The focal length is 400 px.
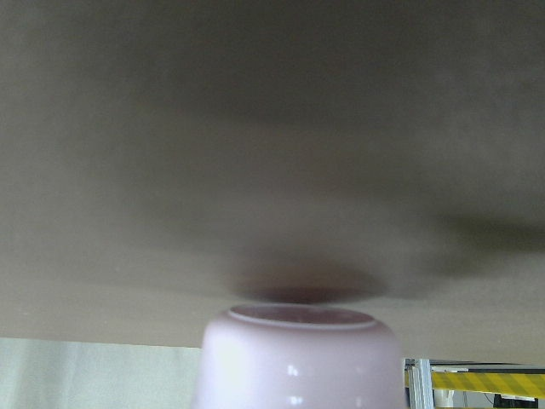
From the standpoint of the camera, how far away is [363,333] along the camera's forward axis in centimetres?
10.3

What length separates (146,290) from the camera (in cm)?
13.3

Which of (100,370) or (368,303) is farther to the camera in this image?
(100,370)

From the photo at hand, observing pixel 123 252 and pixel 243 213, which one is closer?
pixel 243 213

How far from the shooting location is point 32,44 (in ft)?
0.11

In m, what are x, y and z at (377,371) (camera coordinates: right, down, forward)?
(0.026, 0.041, 0.098)

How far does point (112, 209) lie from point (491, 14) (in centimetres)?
5.9

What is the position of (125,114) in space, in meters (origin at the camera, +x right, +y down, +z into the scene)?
(-0.016, -0.010, 0.043)

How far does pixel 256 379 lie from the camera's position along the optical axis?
95 millimetres

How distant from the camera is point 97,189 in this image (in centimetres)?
6.0

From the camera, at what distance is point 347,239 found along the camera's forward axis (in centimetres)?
7.6

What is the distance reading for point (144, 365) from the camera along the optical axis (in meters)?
1.00

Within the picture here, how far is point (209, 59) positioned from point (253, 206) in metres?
0.03

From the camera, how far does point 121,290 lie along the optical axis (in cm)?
13.5

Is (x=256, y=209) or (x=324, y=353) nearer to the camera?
(x=256, y=209)

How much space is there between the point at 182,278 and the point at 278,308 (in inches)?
1.31

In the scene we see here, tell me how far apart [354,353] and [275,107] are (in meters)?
0.08

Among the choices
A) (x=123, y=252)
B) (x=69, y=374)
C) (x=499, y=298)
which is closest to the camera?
(x=123, y=252)

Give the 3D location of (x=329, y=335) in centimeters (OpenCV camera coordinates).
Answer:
(1.4, 3.2, 10.0)

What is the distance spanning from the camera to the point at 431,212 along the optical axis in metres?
0.06

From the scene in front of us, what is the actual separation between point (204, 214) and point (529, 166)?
0.05 meters

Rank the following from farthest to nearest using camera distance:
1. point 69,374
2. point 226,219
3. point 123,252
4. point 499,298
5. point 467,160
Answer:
1. point 69,374
2. point 499,298
3. point 123,252
4. point 226,219
5. point 467,160
